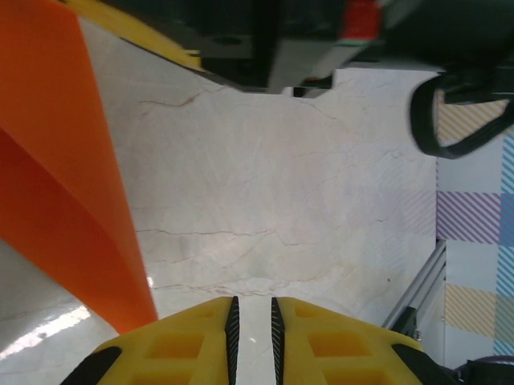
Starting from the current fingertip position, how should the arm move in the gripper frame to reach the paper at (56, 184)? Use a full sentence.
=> To touch the paper at (56, 184), the robot must shift its gripper 2.5 inches left, 1.2 inches up and 0.9 inches forward.
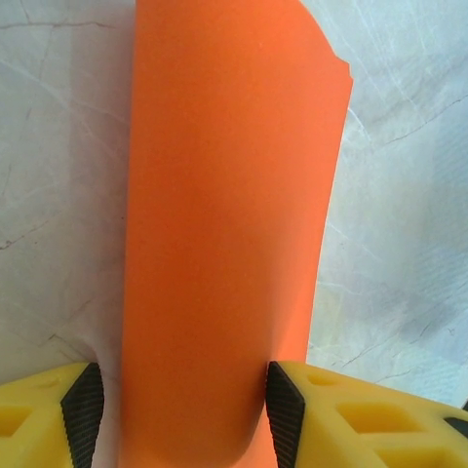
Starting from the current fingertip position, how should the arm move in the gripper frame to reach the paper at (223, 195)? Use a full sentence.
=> To touch the paper, the robot must shift its gripper 0.3 inches right, 1.7 inches up and 0.4 inches forward.
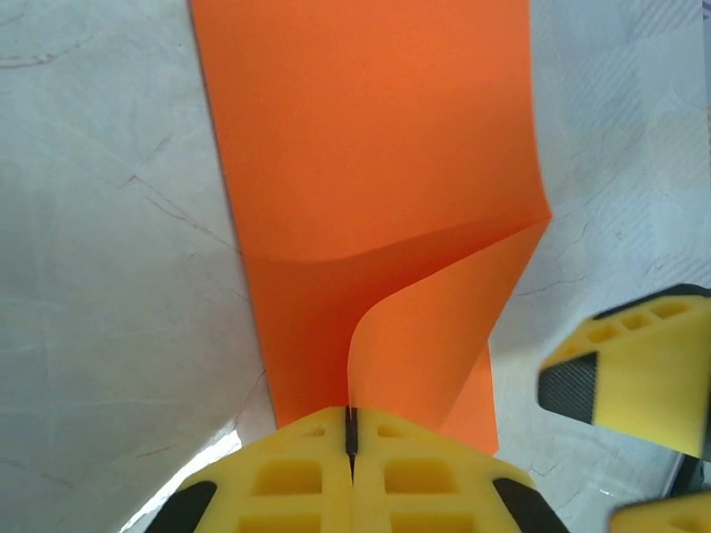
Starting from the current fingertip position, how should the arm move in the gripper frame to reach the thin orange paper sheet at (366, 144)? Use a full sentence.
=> To touch the thin orange paper sheet at (366, 144), the robot must shift its gripper 0.2 inches right, 2.0 inches up and 2.3 inches forward.
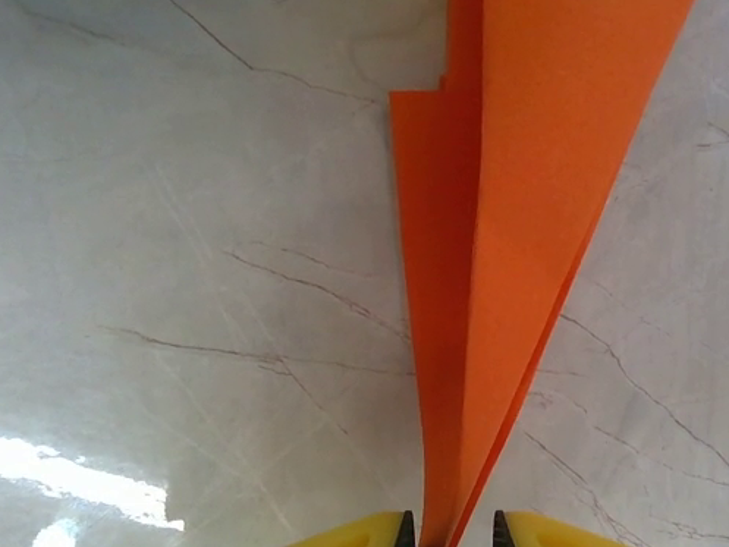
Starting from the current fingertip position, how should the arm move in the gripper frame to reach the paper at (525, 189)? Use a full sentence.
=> To touch the paper at (525, 189), the robot must shift its gripper 0.5 inches right, 1.9 inches up and 1.3 inches forward.
